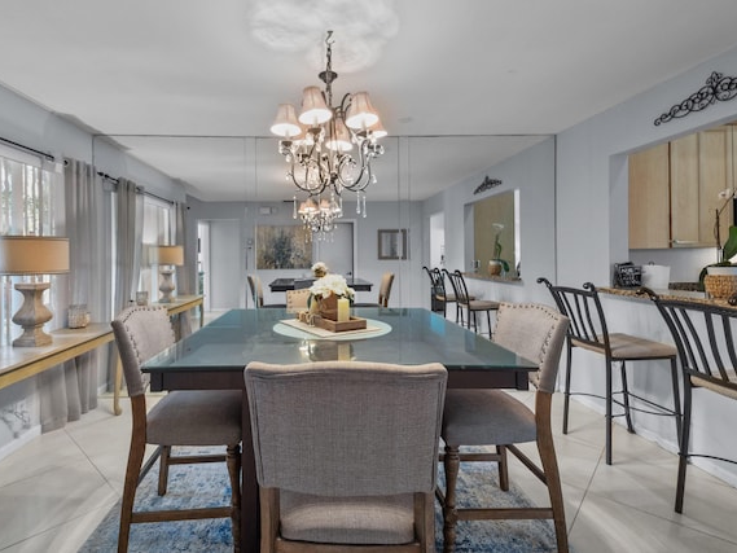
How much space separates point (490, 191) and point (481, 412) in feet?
10.6

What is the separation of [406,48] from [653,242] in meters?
2.52

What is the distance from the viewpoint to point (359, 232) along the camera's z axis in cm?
399

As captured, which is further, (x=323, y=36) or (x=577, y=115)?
(x=577, y=115)

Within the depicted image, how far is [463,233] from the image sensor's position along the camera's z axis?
4.62 meters

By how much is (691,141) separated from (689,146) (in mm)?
41

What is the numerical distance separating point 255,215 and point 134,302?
1320 mm

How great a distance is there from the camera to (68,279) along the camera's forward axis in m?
3.28

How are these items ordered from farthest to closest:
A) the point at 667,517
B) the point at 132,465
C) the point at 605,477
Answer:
1. the point at 605,477
2. the point at 667,517
3. the point at 132,465

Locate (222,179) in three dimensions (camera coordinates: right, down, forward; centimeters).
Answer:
(-129, -86, 389)

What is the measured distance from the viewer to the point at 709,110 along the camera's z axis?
2471 mm

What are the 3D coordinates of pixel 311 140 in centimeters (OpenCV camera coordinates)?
(-31, -73, 238)

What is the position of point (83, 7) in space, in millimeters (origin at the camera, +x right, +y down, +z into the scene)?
(-1185, -1120, 1834)

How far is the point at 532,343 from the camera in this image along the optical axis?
6.23ft

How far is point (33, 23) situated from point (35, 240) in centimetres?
109

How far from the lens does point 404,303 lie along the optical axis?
416 cm

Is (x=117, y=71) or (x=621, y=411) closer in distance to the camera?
(x=117, y=71)

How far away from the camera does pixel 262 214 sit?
3.88 m

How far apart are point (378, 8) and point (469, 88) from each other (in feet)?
3.64

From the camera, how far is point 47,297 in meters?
3.19

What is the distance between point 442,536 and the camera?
188 cm

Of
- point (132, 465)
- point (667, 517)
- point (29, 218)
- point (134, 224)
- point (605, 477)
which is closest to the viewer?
point (132, 465)

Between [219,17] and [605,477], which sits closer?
[219,17]
